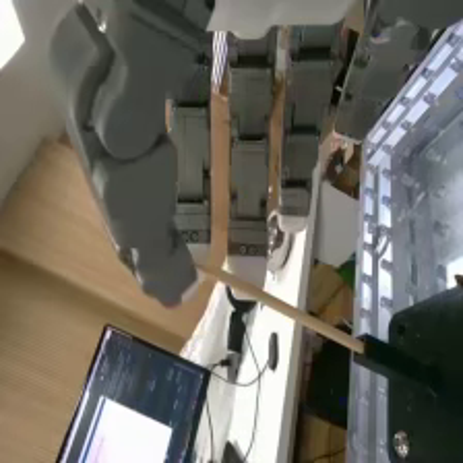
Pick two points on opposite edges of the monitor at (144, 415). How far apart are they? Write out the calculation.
True span ≈ 31.9 cm
Edges: (83, 393), (195, 434)
Apparent span = sqrt((195 - 83)^2 + (434 - 393)^2) = 119 px
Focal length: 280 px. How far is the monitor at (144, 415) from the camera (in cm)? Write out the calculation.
Distance = focal length * true span / apparent span = 280 * 31.9 / 119 = 75.1 cm
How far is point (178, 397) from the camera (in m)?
0.774
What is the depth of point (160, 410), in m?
0.763
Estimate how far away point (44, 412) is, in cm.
216.2
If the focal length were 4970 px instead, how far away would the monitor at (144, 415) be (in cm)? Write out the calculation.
Distance = focal length * true span / apparent span = 4970 * 31.9 / 119 = 1332.3 cm
